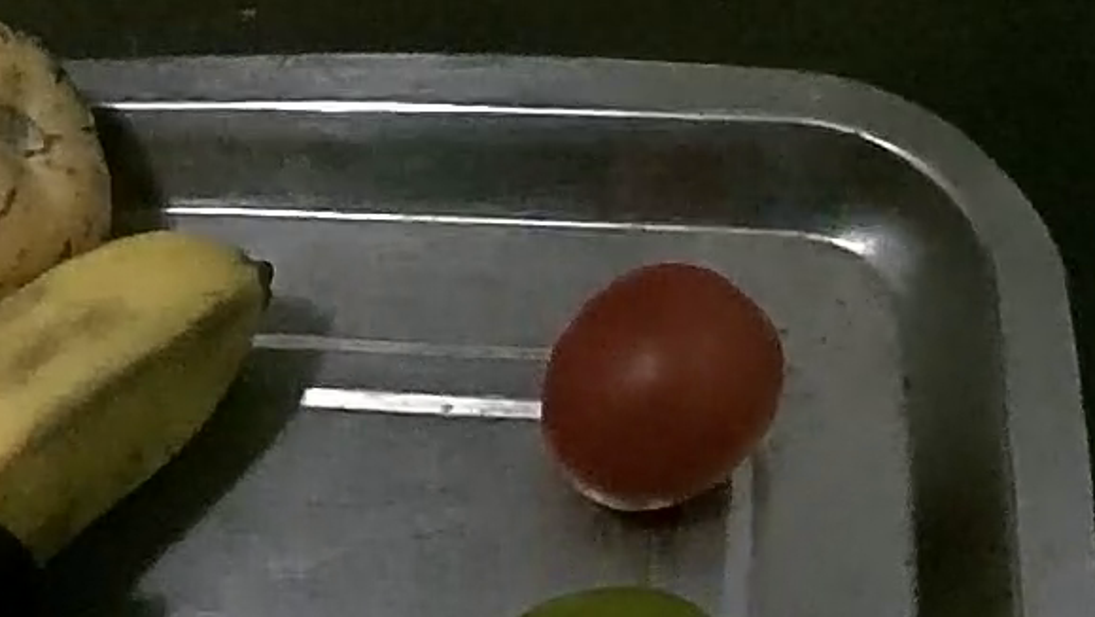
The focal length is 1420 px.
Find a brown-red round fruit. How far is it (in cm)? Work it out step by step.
Pixel: (666, 381)
Endpoints: (569, 478), (750, 297)
Span in pixels = √((750 - 569)² + (478 - 297)²) = 256 px
Physical span ≈ 3.2 cm
Distance = focal length · physical span / span in pixels = 1420 · 3.2 / 256 = 17.8 cm
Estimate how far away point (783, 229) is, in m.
0.21
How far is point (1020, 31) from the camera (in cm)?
24.4
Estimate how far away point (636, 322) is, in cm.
17.5
